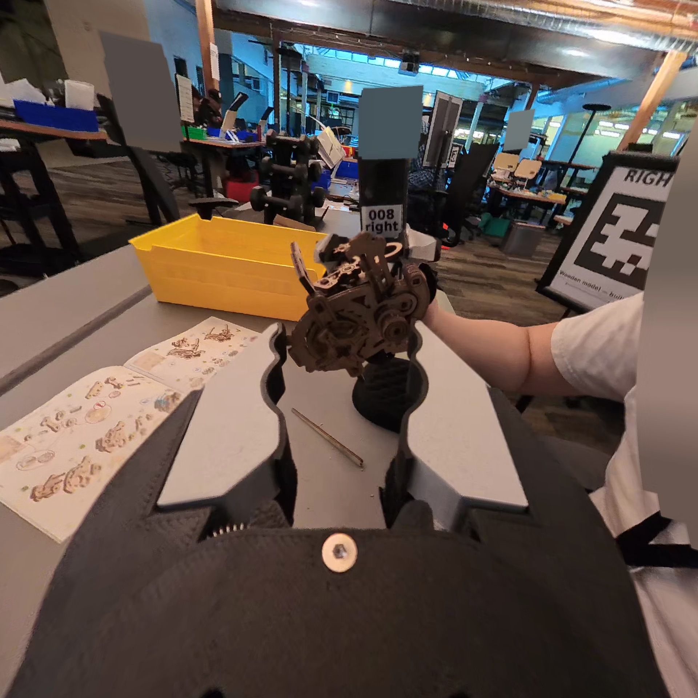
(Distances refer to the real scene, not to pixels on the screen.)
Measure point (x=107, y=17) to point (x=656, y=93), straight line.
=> 858 cm
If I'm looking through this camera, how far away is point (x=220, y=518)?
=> 6 cm
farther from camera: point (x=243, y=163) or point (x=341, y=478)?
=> Point (x=243, y=163)
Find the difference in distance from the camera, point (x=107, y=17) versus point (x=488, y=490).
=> 457 cm
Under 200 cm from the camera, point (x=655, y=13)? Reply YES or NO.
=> NO
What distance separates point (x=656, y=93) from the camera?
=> 443 cm
